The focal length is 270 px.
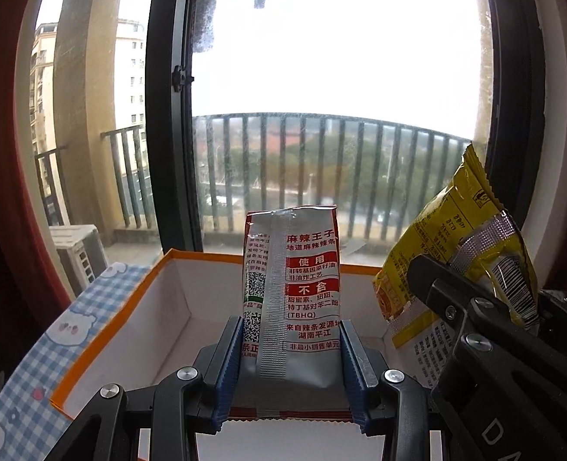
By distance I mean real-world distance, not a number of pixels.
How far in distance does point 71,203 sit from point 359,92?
8.298 ft

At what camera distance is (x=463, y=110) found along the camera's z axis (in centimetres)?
46.1

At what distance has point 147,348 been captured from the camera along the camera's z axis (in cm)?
23.6

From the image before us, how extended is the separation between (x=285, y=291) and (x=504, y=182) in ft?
2.080

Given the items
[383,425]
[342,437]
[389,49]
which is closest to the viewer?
[383,425]

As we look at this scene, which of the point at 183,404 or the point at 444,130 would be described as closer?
the point at 183,404

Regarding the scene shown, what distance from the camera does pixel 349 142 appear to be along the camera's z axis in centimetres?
53.8

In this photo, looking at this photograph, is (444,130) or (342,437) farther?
(444,130)

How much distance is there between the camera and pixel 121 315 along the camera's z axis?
198 millimetres

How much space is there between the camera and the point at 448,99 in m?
0.459

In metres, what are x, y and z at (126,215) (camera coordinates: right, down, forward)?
(-1.447, -0.173, 2.170)

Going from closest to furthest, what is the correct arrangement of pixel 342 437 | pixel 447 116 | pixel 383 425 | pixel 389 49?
pixel 383 425
pixel 342 437
pixel 389 49
pixel 447 116

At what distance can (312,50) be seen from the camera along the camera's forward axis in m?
0.458

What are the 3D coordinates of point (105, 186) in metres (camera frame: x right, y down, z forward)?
(-1.562, -0.428, 1.950)

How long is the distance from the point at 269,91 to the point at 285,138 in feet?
0.362

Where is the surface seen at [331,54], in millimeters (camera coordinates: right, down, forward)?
(95, -367, 458)

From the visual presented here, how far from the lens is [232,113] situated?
20.90 inches

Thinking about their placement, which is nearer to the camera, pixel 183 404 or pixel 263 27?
pixel 183 404

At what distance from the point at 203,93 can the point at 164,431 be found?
60.1cm

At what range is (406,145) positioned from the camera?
0.523 m

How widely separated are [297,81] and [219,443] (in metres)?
0.599

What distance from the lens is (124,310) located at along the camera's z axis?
203 mm

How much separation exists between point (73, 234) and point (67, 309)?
3.974 ft
